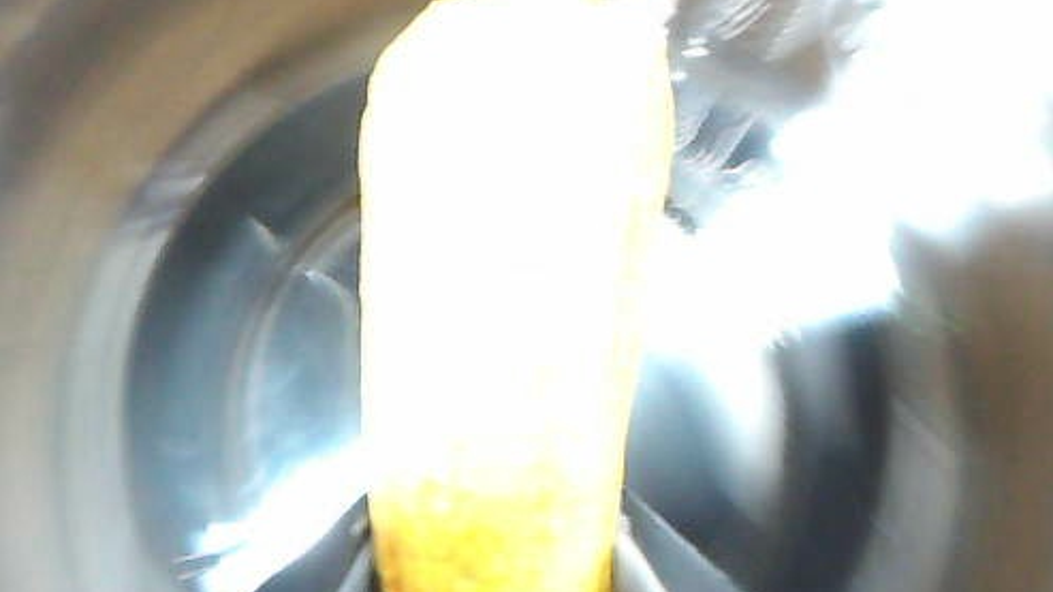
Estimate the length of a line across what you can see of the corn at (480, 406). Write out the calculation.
True span ~ 3.1 cm
Edge pixels: (364, 406), (629, 408)
Span in the image = sqrt((629 - 364)**2 + (408 - 406)**2) = 265 px
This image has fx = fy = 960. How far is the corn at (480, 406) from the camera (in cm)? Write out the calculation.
Depth = focal length * true span / span in the image = 960 * 3.1 / 265 = 11.2 cm
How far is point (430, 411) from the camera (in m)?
0.10
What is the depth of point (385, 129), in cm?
10.7
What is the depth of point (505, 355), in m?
0.10
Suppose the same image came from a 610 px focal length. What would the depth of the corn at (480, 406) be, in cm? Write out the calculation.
Depth = focal length * true span / span in the image = 610 * 3.1 / 265 = 7.1 cm
